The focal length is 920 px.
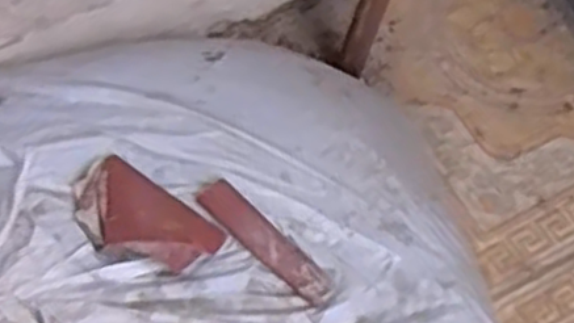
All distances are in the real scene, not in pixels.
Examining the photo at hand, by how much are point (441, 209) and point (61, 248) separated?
0.799ft

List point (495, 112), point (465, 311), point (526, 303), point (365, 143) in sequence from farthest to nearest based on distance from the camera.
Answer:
1. point (495, 112)
2. point (526, 303)
3. point (365, 143)
4. point (465, 311)

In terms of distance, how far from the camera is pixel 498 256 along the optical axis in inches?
27.38

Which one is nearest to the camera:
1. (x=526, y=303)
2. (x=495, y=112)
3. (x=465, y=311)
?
(x=465, y=311)

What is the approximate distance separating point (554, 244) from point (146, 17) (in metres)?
0.36

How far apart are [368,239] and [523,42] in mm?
311

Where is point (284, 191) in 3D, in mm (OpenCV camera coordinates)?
(-2, 19, 585)

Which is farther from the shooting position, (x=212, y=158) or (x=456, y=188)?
(x=456, y=188)

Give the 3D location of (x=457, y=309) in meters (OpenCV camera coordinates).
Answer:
(0.103, 0.089, 0.550)

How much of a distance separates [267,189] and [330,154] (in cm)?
5.0

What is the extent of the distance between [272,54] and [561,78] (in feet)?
0.87

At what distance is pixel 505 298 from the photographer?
0.68 metres

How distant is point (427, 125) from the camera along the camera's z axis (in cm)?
75.1

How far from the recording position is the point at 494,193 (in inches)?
28.52

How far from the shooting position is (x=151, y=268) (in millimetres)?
560

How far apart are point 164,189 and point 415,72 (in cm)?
28.6

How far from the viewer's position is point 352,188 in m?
0.59

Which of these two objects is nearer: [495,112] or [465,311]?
[465,311]

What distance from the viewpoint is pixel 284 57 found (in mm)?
673

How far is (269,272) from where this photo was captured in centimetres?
56.3

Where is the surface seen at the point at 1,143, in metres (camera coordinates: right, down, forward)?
(-0.176, -0.011, 0.575)

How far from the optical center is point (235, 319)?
546 millimetres

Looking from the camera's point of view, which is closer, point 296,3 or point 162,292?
point 162,292
